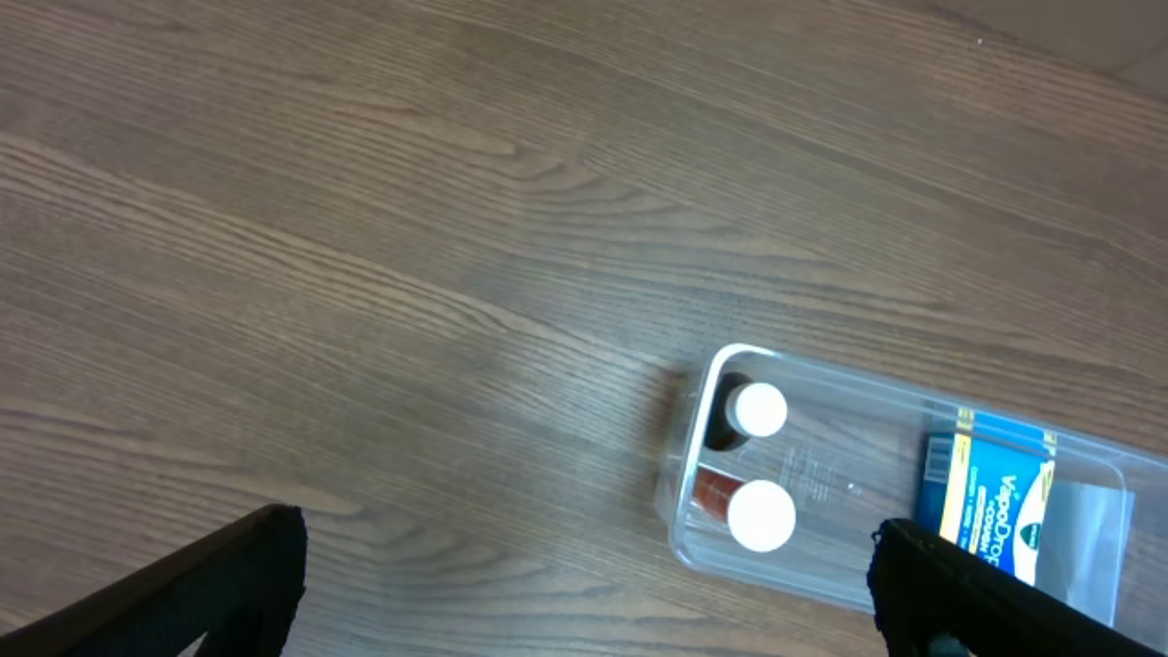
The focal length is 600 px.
With the gripper opened to 0.01 metres, will the white cap seen at (760, 513) fit between the fingers? Return a boolean. false
How much is the distance from the container seen at (842, 457) to the white cap seen at (760, 513)? Measure in m. 0.187 metres
Okay, the container versus the white cap seen at (760, 513): which one's closer to the camera? the white cap
